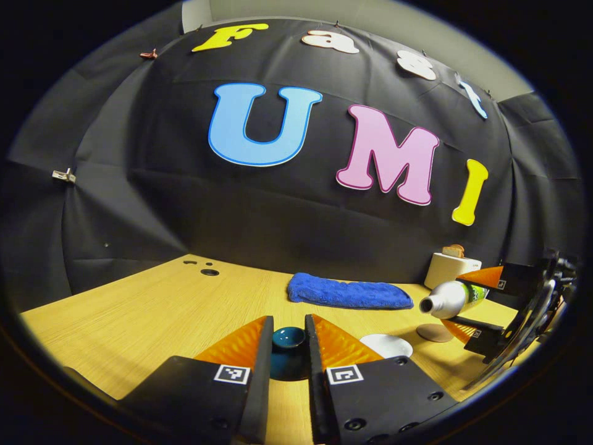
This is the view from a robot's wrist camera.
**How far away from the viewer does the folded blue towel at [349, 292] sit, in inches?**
It's roughly 19.6 inches from the lens.

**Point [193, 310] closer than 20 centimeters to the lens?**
No.

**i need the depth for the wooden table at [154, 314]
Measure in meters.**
Around 0.226 meters.

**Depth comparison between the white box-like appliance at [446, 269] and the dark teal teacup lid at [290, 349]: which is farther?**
The more distant is the white box-like appliance.

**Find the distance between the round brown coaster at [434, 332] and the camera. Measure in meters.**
About 0.278 meters.

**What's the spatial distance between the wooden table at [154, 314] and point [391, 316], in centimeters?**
About 49.6 centimeters, straight-line.

